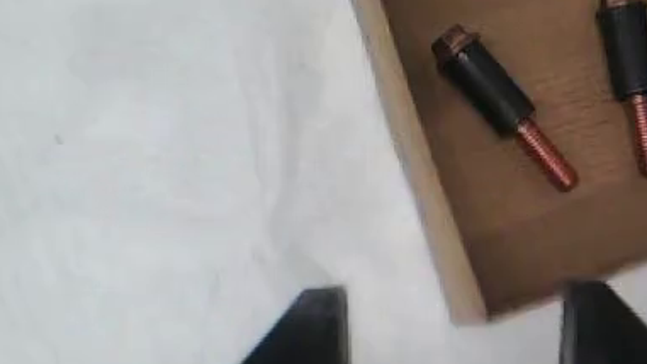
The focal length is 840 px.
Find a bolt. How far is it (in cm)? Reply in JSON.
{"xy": [466, 60], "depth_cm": 31.8}
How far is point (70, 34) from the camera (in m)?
0.318
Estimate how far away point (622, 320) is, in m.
0.101
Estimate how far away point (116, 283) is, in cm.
29.6
